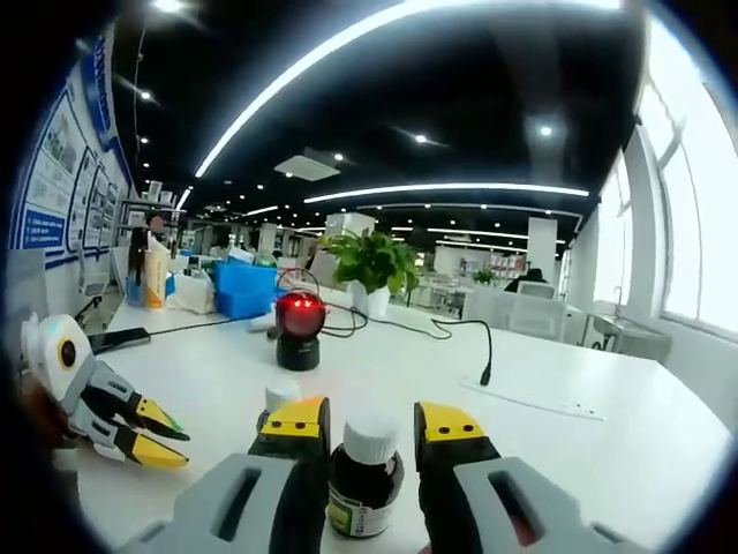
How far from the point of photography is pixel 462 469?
51 millimetres

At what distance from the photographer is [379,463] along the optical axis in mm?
101

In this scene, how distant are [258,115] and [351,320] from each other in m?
3.455

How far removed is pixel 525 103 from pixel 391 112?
158.9 cm

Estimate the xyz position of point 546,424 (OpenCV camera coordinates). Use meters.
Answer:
(0.254, 0.212, 0.262)

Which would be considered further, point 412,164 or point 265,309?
point 412,164

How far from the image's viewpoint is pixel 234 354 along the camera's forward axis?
0.392 meters

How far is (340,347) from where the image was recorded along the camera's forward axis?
539mm

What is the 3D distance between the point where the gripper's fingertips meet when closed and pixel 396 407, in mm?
230

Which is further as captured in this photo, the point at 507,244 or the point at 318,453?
the point at 507,244

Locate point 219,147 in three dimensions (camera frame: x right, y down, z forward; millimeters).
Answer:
(-2641, -2281, 2900)

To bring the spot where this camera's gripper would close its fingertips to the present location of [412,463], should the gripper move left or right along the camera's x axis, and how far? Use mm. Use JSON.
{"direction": "right", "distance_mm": 23}

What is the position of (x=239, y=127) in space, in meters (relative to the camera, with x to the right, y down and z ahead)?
(-1.936, -2.176, 2.425)

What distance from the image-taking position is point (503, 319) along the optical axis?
100.8cm

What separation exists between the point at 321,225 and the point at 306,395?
16.552 ft

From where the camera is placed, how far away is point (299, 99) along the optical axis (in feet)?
7.393

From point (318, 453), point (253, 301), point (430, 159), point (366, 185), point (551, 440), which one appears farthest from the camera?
point (366, 185)

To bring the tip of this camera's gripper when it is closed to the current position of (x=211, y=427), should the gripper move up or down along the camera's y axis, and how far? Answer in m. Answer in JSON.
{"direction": "down", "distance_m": 0.108}

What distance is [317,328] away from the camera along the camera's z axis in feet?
1.309

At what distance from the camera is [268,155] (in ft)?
12.157

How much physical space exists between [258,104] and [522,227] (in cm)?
535.5

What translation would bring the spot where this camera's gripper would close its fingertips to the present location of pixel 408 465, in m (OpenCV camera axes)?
(0.019, 0.134, 0.076)

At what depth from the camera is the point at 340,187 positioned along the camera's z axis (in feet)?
15.741

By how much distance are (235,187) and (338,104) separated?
4011 mm

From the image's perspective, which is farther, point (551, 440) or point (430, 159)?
point (430, 159)

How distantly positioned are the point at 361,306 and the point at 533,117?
2.768 m

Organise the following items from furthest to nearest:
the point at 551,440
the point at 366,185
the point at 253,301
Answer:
1. the point at 366,185
2. the point at 253,301
3. the point at 551,440
